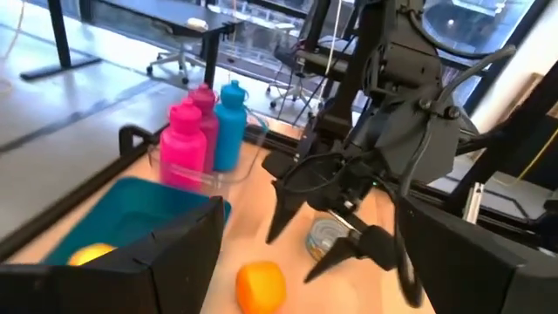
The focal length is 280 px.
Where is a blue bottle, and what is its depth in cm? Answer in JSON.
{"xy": [229, 108], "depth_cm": 57.3}
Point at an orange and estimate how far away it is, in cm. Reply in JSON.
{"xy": [260, 278], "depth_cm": 40.2}
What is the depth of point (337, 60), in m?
1.189
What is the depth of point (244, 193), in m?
0.605
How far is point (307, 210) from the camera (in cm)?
61.0
